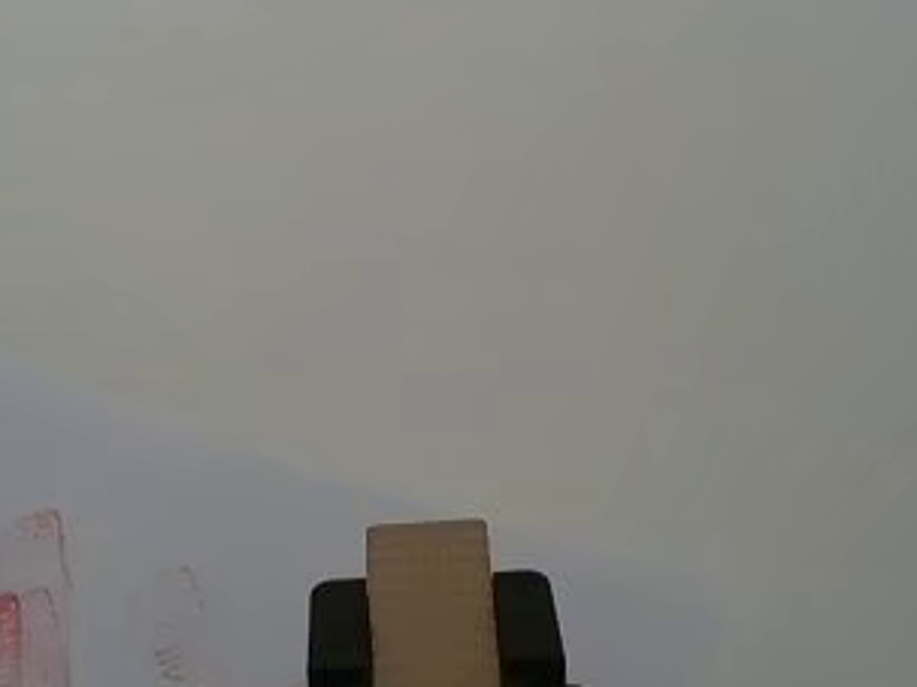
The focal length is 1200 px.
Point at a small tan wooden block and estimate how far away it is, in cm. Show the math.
Location: (434, 609)
Edge pixels: (372, 686), (496, 681)
Span in pixels = √((496 - 372)² + (686 - 681)²) = 124 px
Actual span ≈ 1.6 cm
Distance from the camera = focal length · actual span / span in pixels = 1200 · 1.6 / 124 = 15.5 cm
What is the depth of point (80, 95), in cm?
26.6
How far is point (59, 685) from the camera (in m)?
0.196
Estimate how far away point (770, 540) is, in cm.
20.3
